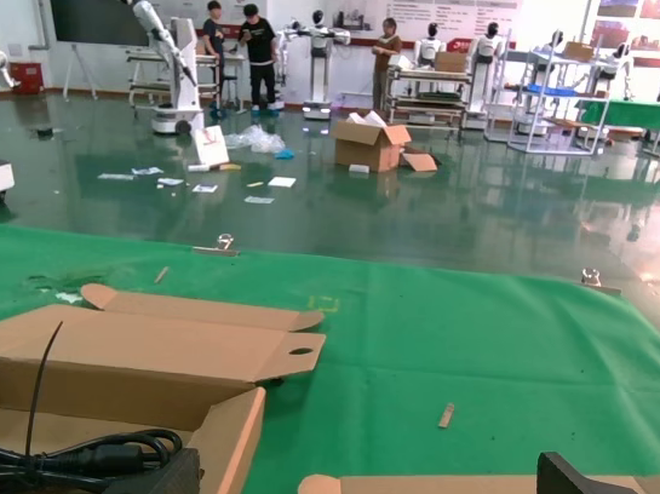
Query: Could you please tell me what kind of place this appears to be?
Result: An indoor robotics workshop or lab
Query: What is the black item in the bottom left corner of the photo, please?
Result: It is a bundle of black cable, lying in an open cardboard box.
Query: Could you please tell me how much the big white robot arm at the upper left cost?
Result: I'm sorry, but I can't tell its price from the photo.
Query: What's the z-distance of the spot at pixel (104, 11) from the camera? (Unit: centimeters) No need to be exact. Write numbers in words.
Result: five hundred fifty-seven centimetres
